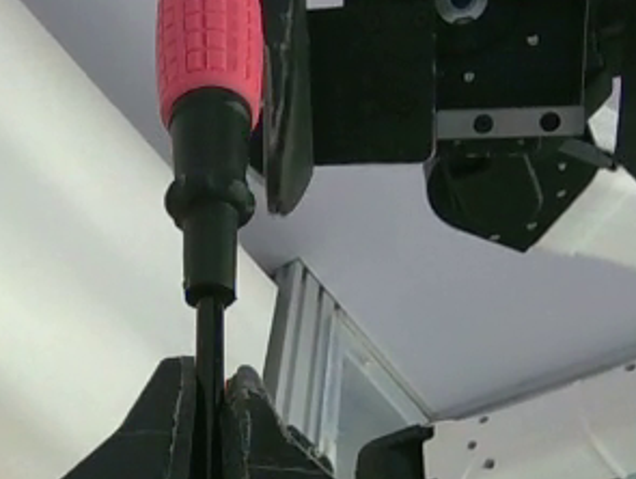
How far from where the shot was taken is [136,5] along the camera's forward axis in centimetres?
73.5

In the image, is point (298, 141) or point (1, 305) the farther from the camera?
point (1, 305)

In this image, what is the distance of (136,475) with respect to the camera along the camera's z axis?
91mm

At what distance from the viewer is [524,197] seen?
1.257ft

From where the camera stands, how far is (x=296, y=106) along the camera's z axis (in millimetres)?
226

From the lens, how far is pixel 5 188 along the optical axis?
0.563 meters

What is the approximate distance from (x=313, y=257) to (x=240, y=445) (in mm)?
811

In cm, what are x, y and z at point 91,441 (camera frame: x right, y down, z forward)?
(-14.8, 13.2, 53.3)

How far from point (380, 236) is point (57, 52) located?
1.231ft

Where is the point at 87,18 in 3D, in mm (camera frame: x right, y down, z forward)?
(-206, -198, 741)

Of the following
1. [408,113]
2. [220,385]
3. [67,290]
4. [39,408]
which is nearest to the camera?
[220,385]

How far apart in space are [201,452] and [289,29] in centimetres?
15.5

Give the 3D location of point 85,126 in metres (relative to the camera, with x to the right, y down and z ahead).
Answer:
(-0.192, -0.093, 0.678)

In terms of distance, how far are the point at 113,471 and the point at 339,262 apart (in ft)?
2.700

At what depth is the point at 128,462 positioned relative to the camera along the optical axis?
94 mm

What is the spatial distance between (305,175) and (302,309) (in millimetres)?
639

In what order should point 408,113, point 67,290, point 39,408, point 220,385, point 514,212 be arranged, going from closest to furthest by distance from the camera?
point 220,385, point 408,113, point 514,212, point 39,408, point 67,290

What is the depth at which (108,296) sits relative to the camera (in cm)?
61.2

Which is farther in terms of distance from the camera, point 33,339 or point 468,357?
point 468,357

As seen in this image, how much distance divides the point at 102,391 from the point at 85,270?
9.3 cm

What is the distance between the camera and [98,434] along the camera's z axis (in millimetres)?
541

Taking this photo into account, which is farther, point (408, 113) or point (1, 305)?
point (1, 305)

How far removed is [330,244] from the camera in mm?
900
